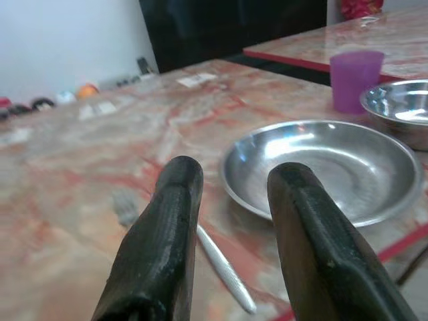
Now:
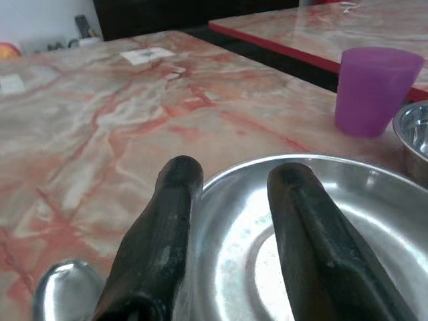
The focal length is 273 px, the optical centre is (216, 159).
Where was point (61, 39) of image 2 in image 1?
[127, 77]
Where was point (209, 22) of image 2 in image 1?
[243, 49]
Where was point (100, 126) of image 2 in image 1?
[171, 124]
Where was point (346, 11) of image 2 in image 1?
[364, 25]
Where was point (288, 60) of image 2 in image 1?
[308, 71]
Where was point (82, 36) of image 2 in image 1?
[142, 73]
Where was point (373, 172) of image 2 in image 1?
[343, 124]
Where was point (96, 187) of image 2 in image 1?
[175, 153]
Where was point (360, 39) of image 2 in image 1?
[369, 48]
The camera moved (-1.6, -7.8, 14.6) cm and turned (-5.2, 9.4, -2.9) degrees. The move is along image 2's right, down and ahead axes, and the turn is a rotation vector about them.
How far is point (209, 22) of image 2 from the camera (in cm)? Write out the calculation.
Same point in image 1: (243, 49)
Lens distortion: small
Without the rotation = (243, 49) rotated by (5.2, -9.4, 2.9) degrees = (205, 20)
Shift in x = 205 − 209 = -4 px, too small to triangulate
Depth by eye ≈ 80.4 cm
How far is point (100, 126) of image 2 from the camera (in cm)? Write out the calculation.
Same point in image 1: (171, 124)
Lens distortion: small
Without the rotation = (171, 124) rotated by (5.2, -9.4, 2.9) degrees = (125, 93)
Shift in y = 93 − 126 = -33 px
Pixels from centre = 93 − 159 = -66 px
Depth = (focal length × move down − pixels from centre × move ahead) / shift = (273 × (-7.8) − (-66) × 14.6) / (-33) = (-2129.4 − (-963.6)) / (-33) = -1165.8 / (-33) = 35.3 cm
